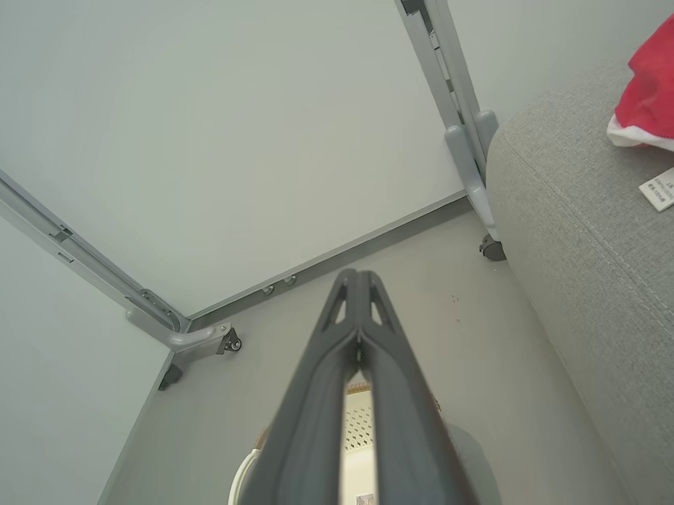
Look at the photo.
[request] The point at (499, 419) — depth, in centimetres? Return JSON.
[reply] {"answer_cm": 50.7}
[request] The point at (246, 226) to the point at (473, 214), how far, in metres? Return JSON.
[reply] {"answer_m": 0.583}
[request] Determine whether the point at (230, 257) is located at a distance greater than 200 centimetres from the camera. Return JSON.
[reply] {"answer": false}
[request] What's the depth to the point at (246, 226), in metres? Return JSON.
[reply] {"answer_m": 0.906}
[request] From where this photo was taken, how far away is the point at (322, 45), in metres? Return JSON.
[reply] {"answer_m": 0.649}
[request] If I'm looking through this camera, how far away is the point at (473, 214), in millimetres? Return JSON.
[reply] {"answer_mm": 855}
